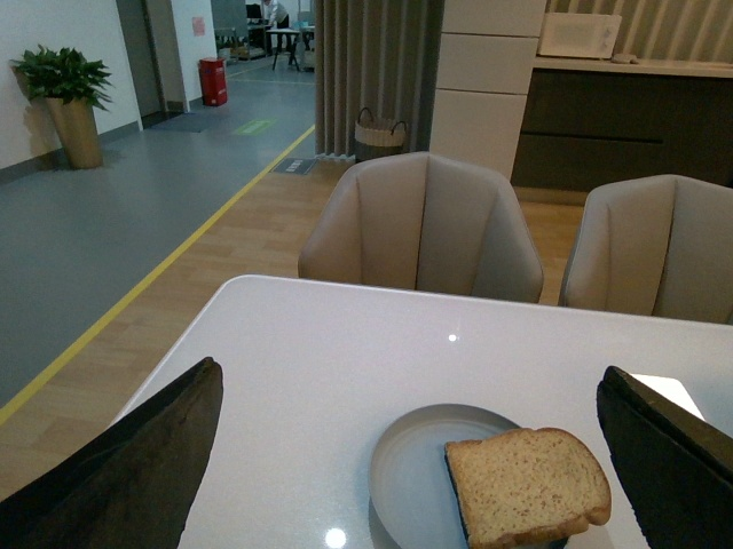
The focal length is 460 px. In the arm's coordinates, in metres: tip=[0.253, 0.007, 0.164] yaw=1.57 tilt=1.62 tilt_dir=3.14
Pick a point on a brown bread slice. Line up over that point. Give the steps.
Brown bread slice: at (526, 486)
Spot straight below the gripper: below the image
Error right in the image ≈ 0.156 m
Error up in the image ≈ 0.215 m
Image right, in the arm's axes = (cos(yaw), sin(yaw)) = (cos(1.57), sin(1.57)) = (0.001, 1.000)
Image up, in the arm's axes = (-sin(yaw), cos(yaw)) = (-1.000, 0.001)
Move = error right × image right + error up × image up = 0.156 × (0.001, 1.000) + 0.215 × (-1.000, 0.001) = (-0.215, 0.156) m
New position = tip + move = (0.253, 0.007) + (-0.215, 0.156) = (0.038, 0.163) m
Distance to move = √((-0.215)² + 0.156²) = 0.266 m
Lined up before moving (within 0.02 m)? 0.266 ≥ 0.02, so no
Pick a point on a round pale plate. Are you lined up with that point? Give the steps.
Round pale plate: at (407, 469)
Spot straight below the gripper: below the image
Error right in the image ≈ 0.047 m
Error up in the image ≈ 0.257 m
Image right, in the arm's axes = (cos(yaw), sin(yaw)) = (cos(1.57), sin(1.57)) = (0.001, 1.000)
Image up, in the arm's axes = (-sin(yaw), cos(yaw)) = (-1.000, 0.001)
Move = error right × image right + error up × image up = 0.047 × (0.001, 1.000) + 0.257 × (-1.000, 0.001) = (-0.257, 0.047) m
New position = tip + move = (0.253, 0.007) + (-0.257, 0.047) = (-0.004, 0.054) m
Distance to move = √((-0.257)² + 0.047²) = 0.261 m
Lined up (within 0.02 m)? 0.261 ≥ 0.02, so no
